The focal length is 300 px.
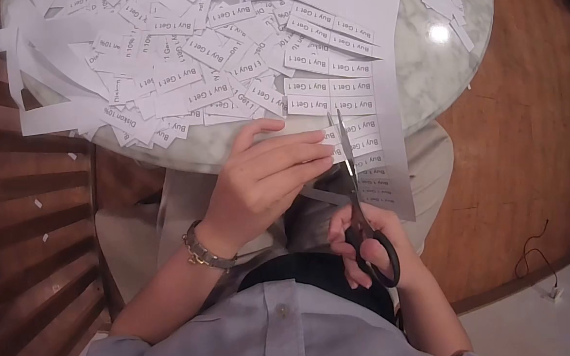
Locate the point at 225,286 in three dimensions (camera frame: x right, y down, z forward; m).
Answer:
(-0.071, 0.133, 0.344)

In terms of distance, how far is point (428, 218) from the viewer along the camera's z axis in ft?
1.27

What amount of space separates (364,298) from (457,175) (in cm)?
100.0

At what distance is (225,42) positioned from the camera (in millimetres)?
233

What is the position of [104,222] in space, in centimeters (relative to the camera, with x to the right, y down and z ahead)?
(-31.9, 8.2, 46.0)

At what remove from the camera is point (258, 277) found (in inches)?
12.67

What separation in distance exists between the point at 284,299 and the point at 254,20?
250mm

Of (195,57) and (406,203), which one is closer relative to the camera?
(195,57)

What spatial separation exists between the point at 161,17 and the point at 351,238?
0.26 meters

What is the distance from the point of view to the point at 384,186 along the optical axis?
295 millimetres

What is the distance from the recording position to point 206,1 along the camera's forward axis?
22.4cm

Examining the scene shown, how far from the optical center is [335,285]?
0.31 metres

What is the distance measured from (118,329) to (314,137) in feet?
0.90

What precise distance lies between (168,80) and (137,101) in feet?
0.11

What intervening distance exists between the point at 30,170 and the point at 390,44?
4.211 ft

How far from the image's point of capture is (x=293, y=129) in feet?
0.82

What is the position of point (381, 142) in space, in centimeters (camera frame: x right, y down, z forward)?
(8.7, -3.1, 25.6)

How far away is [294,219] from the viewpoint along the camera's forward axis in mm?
446

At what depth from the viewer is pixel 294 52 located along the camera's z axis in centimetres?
24.2

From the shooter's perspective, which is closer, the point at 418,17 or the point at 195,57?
the point at 195,57
